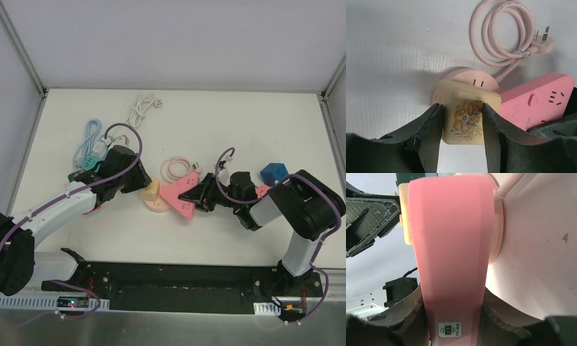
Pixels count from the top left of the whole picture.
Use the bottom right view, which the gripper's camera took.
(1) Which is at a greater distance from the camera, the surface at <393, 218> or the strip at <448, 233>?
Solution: the surface at <393, 218>
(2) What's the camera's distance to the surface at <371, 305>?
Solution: 457mm
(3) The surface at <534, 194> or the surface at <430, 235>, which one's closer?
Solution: the surface at <430, 235>
